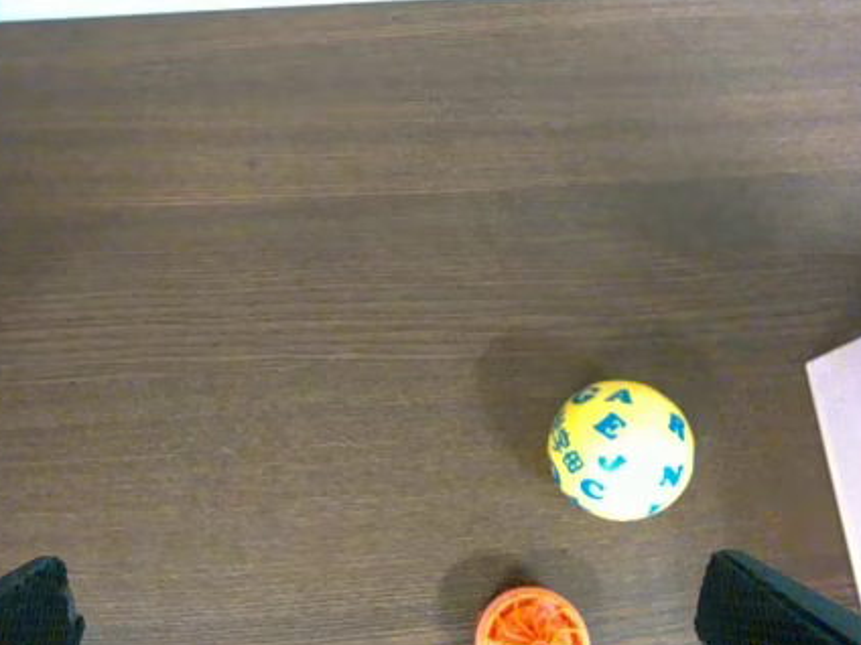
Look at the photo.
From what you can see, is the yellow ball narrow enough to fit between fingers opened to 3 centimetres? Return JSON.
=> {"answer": false}
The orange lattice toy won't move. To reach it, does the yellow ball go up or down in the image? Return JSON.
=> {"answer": "down"}
